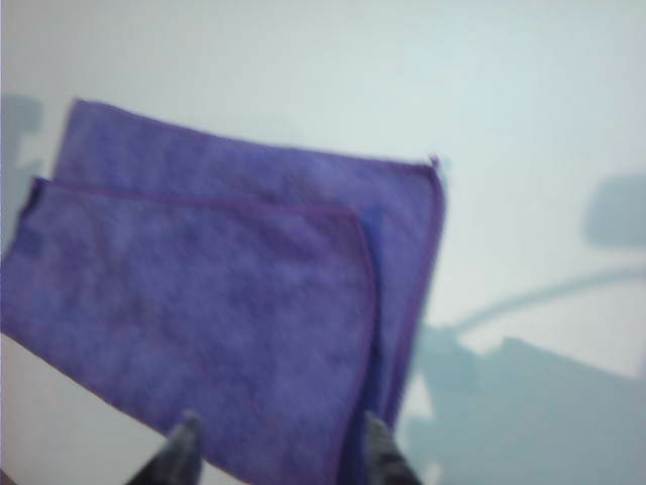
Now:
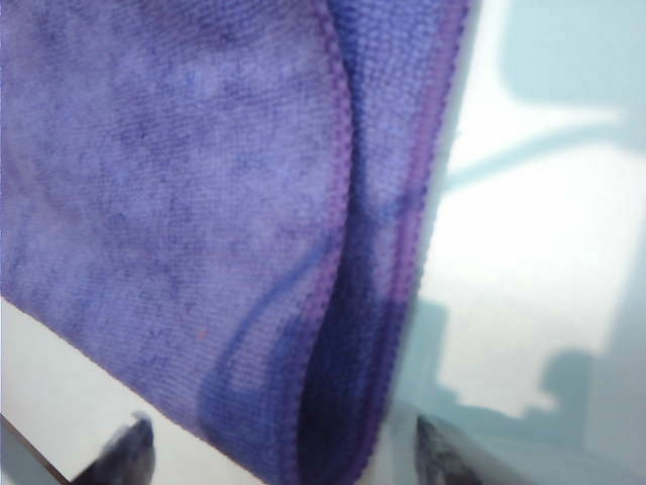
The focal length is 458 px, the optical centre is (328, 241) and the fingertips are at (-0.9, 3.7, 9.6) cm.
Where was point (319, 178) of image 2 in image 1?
[357, 331]
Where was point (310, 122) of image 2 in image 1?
[353, 303]
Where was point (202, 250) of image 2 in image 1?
[274, 368]
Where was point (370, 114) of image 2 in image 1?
[385, 303]
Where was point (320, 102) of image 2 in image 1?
[360, 294]
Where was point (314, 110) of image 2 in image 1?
[356, 298]
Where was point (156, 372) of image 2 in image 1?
[235, 446]
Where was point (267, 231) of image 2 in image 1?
[322, 359]
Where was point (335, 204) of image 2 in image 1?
[366, 346]
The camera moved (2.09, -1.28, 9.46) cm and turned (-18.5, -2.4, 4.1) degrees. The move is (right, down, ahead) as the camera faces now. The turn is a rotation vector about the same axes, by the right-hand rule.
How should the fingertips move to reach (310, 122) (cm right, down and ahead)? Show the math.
In image 1: (353, 303)
Lens distortion: small
Corrected for the turn = (353, 303) rotated by (18.5, 2.4, -4.1) degrees = (372, 151)
Parallax in x = 372 - 310 = 62 px
Pixels from centre = 372 - 328 = 44 px
Depth = (focal length * move right - pixels from centre * move ahead) / parallax = (458 * 2.09 - 44 * 9.46) / 62 = (957.22 - 416.24) / 62 = 540.98 / 62 = 8.7 cm
Right of the camera = (x - centre x) * depth / focal length = (310 - 328) * 8.7 / 458 = -0.3 cm
Down from the camera = (y - centre y) * depth / focal length = (122 - 241) * 8.7 / 458 = -2.3 cm
Offset = (right, down, depth) - fingertips = (-0.3, -2.3, 8.7) - (-0.9, 3.7, 9.6) = (0.6, -6.0, -0.9) cm
Between the fingers? no
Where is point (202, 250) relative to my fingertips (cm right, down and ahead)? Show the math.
In image 1: (274, 368)
Lens distortion: small
Corrected for the turn = (274, 368) rotated by (18.5, 2.4, -4.1) degrees = (299, 220)
Parallax in x = 299 - 202 = 97 px
Pixels from centre = 299 - 328 = -29 px
Depth = (focal length * move right - pixels from centre * move ahead) / parallax = (458 * 2.09 - (-29) * 9.46) / 97 = (957.22 - (-274.34)) / 97 = 1231.56 / 97 = 12.7 cm
Right of the camera = (x - centre x) * depth / focal length = (202 - 328) * 12.7 / 458 = -3.5 cm
Down from the camera = (y - centre y) * depth / focal length = (250 - 241) * 12.7 / 458 = 0.2 cm
Offset = (right, down, depth) - fingertips = (-3.5, 0.2, 12.7) - (-0.9, 3.7, 9.6) = (-2.6, -3.5, 3.1) cm
Between the fingers? no
